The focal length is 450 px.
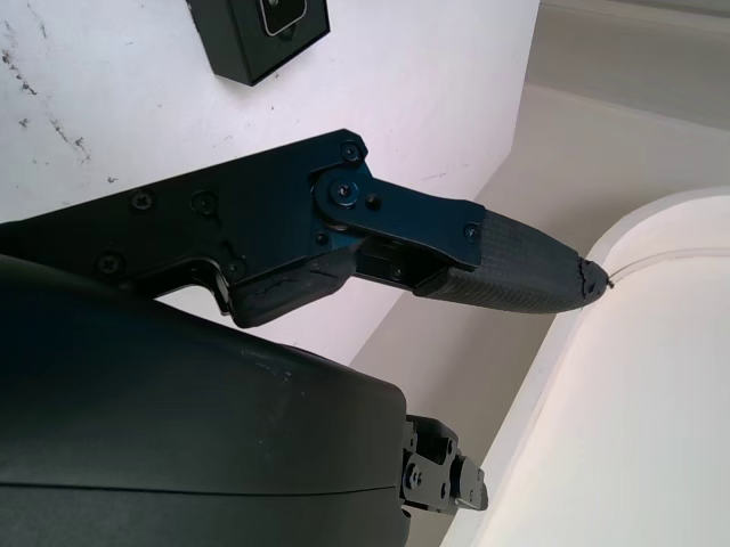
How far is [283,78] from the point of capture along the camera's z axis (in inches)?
14.39

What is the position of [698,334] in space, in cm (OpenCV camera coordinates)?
(70.6, 13.1, 96.8)

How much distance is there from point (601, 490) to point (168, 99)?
36.11 inches

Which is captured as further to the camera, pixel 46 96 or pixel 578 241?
pixel 578 241

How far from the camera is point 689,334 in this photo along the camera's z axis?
0.973 metres

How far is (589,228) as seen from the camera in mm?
1204

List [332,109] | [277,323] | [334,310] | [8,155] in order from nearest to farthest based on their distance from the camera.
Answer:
[8,155] → [332,109] → [277,323] → [334,310]

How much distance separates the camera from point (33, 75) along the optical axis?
226mm

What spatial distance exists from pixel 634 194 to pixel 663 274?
25.9 cm

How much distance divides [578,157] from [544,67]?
41.2cm

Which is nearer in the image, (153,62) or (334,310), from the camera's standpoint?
(153,62)

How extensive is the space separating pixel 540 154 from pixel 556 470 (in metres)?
0.908

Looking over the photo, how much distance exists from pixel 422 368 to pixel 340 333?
1.523 feet

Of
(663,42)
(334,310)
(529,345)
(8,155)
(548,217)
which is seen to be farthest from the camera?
(663,42)

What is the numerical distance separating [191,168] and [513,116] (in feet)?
2.585

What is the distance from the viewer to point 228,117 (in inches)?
13.33

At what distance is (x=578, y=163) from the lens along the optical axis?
4.296 feet

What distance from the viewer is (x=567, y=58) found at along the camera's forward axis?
1.517m

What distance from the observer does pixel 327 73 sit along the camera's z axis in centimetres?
40.9

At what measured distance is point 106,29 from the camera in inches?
9.64

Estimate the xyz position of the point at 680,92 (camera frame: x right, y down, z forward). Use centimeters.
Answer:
(91.8, -54.6, 133.4)

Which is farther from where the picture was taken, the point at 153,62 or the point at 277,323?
the point at 277,323

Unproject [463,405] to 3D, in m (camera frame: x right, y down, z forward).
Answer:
(0.206, 0.303, 1.040)
